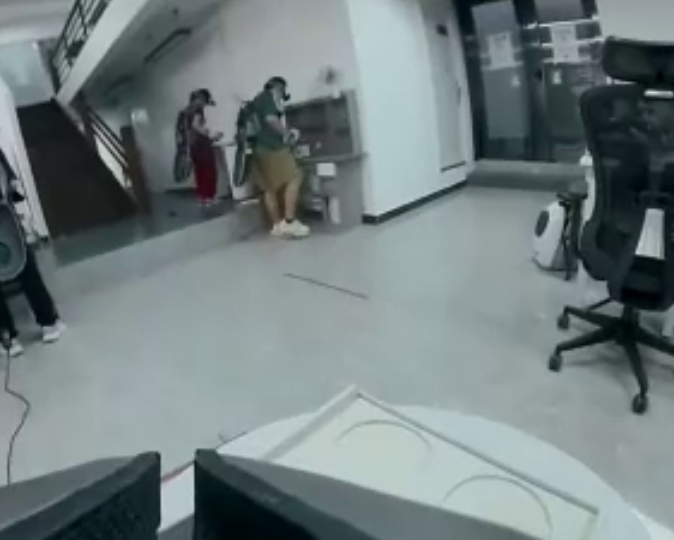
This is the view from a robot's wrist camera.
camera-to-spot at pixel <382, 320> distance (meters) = 1.95
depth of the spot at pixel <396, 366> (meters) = 1.60
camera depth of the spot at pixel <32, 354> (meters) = 1.56
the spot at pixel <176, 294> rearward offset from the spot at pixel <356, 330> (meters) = 0.47
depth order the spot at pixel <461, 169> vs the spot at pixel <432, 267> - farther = spot at pixel <461, 169>
